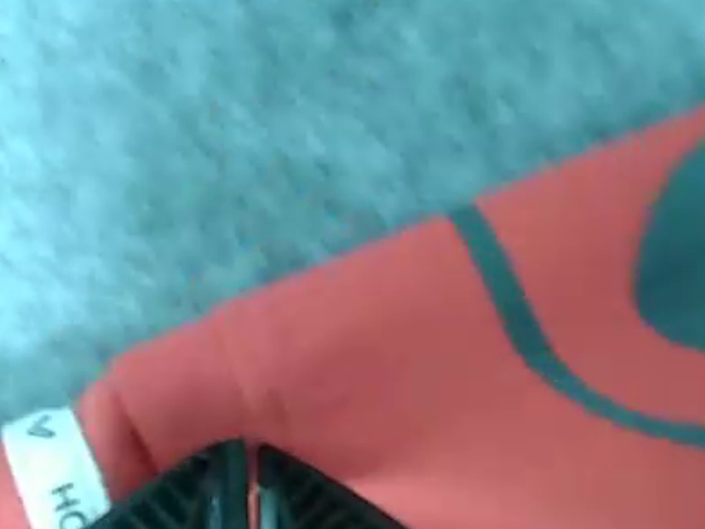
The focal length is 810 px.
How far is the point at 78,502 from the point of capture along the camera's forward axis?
0.109m

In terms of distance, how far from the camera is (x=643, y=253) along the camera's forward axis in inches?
4.56

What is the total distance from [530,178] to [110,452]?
7.2 centimetres

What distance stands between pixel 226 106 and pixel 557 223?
49 mm

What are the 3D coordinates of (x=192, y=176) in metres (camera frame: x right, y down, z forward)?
(-0.023, -0.013, 0.117)

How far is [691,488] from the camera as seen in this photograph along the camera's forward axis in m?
0.123

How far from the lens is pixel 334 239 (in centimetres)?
12.0

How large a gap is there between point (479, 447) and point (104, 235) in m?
0.064

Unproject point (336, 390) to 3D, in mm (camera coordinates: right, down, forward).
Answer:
(-2, 18, 117)

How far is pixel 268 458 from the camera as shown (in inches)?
4.69

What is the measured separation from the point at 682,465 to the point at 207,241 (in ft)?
0.255

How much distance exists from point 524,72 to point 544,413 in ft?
0.159

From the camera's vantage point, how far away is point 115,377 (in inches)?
4.61

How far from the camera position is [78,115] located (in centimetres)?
11.5

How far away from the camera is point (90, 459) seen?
111 millimetres

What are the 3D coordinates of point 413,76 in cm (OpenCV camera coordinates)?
(0.8, -2.6, 11.6)

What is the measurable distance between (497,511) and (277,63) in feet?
0.241

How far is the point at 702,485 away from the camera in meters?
0.123
